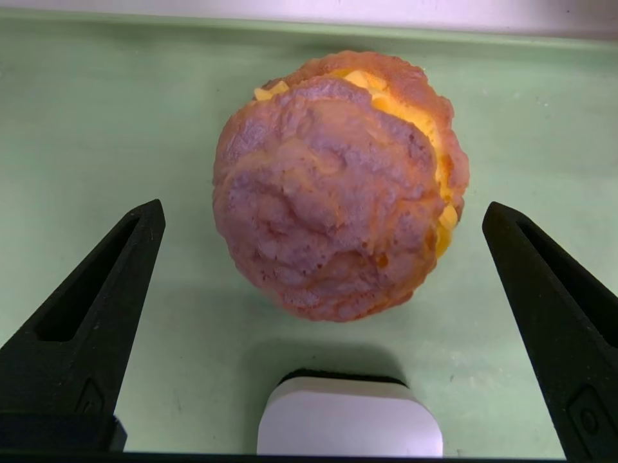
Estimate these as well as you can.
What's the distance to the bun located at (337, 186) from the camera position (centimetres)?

9.2 cm or so.

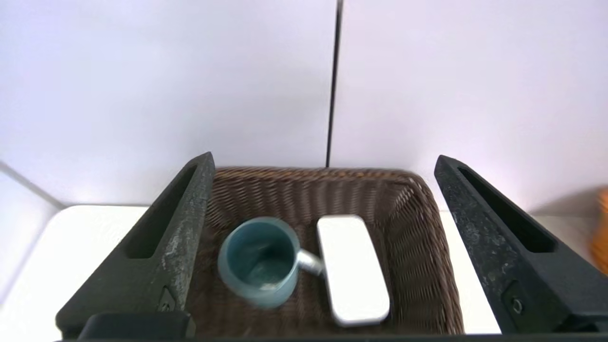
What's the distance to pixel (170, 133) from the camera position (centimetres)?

32.9 cm or so.

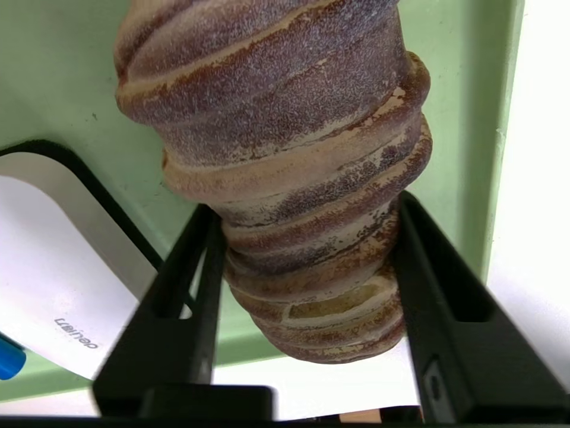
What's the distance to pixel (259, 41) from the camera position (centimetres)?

6.9 cm or so.

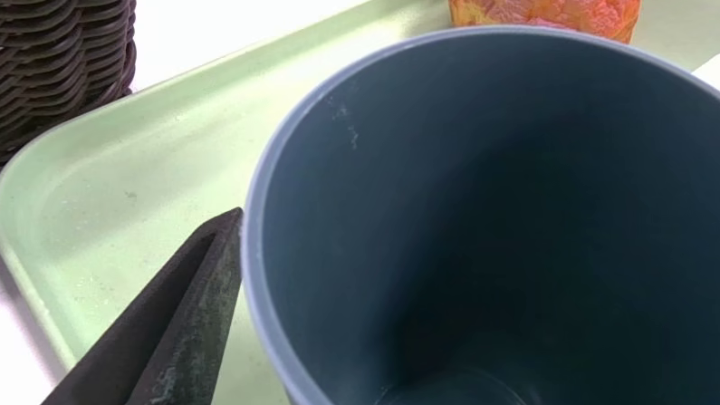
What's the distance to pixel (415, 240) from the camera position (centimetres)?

11.8 cm or so.

